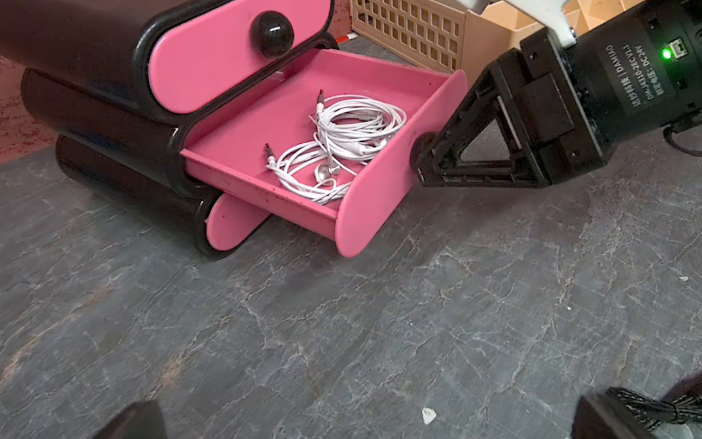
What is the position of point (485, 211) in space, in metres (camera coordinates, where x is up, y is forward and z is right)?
(0.008, 0.380, 0.119)

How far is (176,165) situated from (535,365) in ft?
0.87

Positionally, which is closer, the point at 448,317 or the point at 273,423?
the point at 273,423

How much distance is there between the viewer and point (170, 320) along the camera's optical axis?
331 millimetres

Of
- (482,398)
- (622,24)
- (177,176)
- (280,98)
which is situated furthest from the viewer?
(280,98)

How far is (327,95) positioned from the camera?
1.261 ft

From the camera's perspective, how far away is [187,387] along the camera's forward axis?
0.29m

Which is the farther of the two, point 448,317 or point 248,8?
point 448,317

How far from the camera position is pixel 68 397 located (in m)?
0.30

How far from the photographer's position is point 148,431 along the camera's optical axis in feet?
0.32

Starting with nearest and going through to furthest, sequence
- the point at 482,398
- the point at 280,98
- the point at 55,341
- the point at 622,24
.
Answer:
1. the point at 622,24
2. the point at 482,398
3. the point at 55,341
4. the point at 280,98

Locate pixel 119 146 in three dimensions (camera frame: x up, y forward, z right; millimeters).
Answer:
(51, 314, -165)

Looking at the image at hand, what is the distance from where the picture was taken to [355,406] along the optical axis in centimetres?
27.7

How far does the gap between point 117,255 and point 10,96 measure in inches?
10.14

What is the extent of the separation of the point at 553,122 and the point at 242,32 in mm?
208

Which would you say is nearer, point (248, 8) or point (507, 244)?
point (248, 8)

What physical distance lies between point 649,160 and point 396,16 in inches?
13.85

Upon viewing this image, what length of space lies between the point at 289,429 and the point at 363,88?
25.6 cm

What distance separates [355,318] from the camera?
31.9 cm

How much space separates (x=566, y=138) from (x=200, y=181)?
237mm

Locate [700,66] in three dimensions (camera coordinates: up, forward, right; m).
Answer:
(0.061, 0.173, 0.150)

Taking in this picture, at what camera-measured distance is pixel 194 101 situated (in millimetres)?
280

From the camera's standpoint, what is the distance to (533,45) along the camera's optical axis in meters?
0.19
